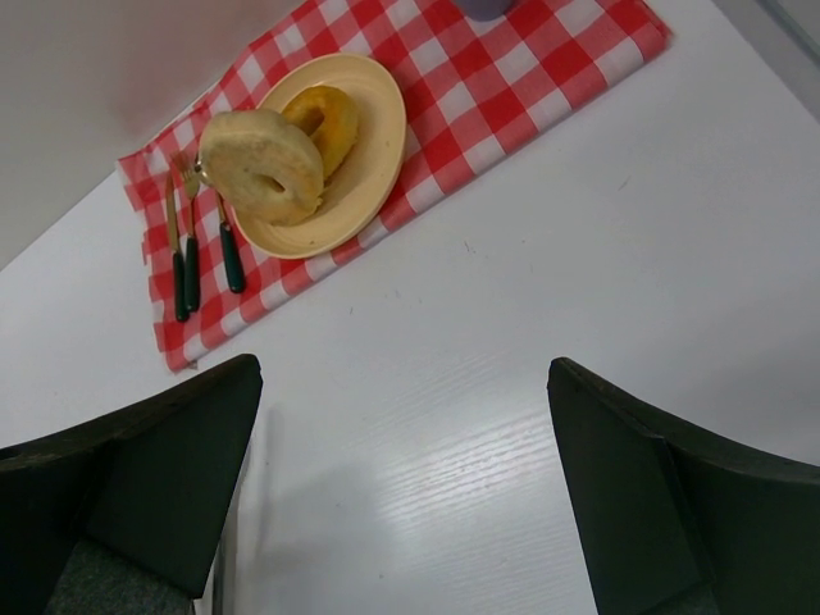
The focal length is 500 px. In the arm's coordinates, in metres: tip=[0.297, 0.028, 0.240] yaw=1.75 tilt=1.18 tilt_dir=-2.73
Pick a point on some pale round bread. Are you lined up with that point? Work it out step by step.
Pale round bread: pixel (260, 160)
Going straight down, the gripper lands at: (574, 405)
Offset right in the picture: about -0.218 m
Offset up in the picture: about 0.196 m
Picture right, in the arm's axes = (cos(yaw), sin(yaw)) = (cos(1.75), sin(1.75)) = (-0.178, 0.984)
Picture up, in the arm's axes = (-sin(yaw), cos(yaw)) = (-0.984, -0.178)
Move = offset right * picture right + offset up * picture up = -0.218 * (-0.178, 0.984) + 0.196 * (-0.984, -0.178) = (-0.154, -0.249) m
New position = tip + move = (0.297, 0.028) + (-0.154, -0.249) = (0.143, -0.221) m
Length of the move = sqrt((-0.154)^2 + (-0.249)^2) = 0.293 m
Lined up (within 0.02 m)? 0.293 >= 0.02, so no
